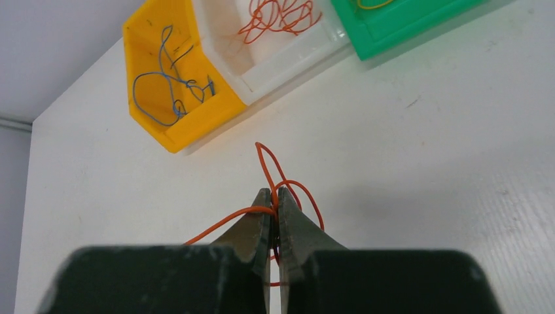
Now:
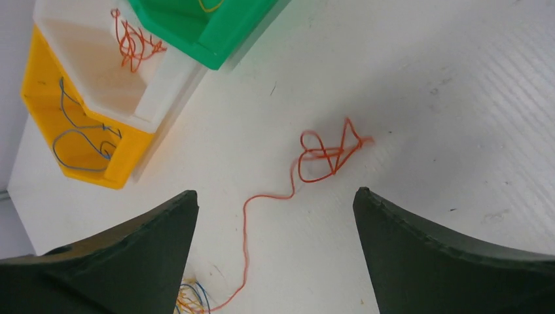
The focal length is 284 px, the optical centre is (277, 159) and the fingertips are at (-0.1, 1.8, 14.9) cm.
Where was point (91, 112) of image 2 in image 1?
[202, 56]
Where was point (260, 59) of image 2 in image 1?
[408, 68]
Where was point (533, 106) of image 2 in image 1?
out of view
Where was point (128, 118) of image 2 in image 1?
[234, 77]
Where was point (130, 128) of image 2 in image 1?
[229, 89]
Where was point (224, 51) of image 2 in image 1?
[386, 41]
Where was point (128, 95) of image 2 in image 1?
[236, 60]
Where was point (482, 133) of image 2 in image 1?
out of view
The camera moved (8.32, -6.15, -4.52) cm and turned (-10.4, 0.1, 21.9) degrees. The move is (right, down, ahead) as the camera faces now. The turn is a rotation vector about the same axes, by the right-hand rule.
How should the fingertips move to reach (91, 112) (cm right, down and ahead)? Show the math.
Same point in image 1: (202, 56)
Lens distortion: small
Without the rotation = (202, 56) rotated by (10.4, -0.1, -21.9) degrees = (150, 34)
Parallax in y = 34 - 112 = -78 px
Pixels from centre = 34 - 159 = -125 px
Depth = (focal length × move down - pixels from centre × move ahead) / parallax = (284 × (-6.15) - (-125) × (-4.52)) / (-78) = (-1746.6 - 565) / (-78) = -2311.6 / (-78) = 29.6 cm
Right of the camera ≈ -19.7 cm
Down from the camera ≈ -5.0 cm
Offset = (right, down, depth) - fingertips = (-19.7, -5.0, 29.6) - (-0.1, 1.8, 14.9) = (-19.6, -6.8, 14.7) cm
Between the fingers? no
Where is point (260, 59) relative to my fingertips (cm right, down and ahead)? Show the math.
Same point in image 1: (408, 68)
Lens distortion: small
Without the rotation = (408, 68) rotated by (10.4, -0.1, -21.9) degrees = (362, -40)
Parallax in x = 362 - 260 = 102 px
Pixels from centre = 362 - 277 = 85 px
Depth = (focal length × move right - pixels from centre × move ahead) / parallax = (284 × 8.32 - 85 × (-4.52)) / 102 = (2362.88 - (-384.2)) / 102 = 2747.08 / 102 = 26.9 cm
Right of the camera ≈ -1.7 cm
Down from the camera ≈ -9.6 cm
Offset = (right, down, depth) - fingertips = (-1.7, -9.6, 26.9) - (-0.1, 1.8, 14.9) = (-1.6, -11.4, 12.0) cm
Between the fingers? no
